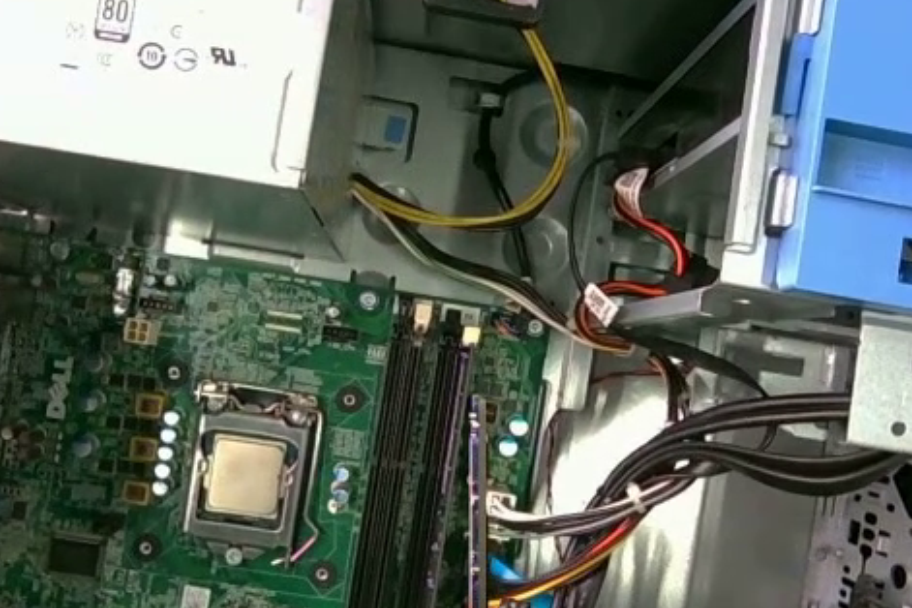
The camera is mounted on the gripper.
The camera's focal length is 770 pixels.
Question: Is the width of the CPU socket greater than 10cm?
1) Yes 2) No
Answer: 2) No

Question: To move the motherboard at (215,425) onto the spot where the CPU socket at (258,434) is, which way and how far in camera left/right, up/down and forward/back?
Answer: 1.8cm to the right; 0.4cm down; 0.2cm forward.

